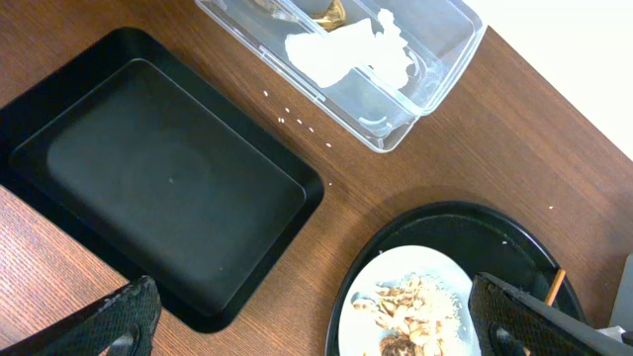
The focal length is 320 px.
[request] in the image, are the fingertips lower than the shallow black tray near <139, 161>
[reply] Yes.
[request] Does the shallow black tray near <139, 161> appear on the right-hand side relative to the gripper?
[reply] no
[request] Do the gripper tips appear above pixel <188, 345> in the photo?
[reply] Yes.
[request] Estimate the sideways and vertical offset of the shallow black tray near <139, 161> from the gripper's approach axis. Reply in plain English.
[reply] It's 18.2 cm left and 5.7 cm down.
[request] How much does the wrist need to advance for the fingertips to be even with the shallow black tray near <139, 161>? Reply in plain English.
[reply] Something like 23.2 cm.
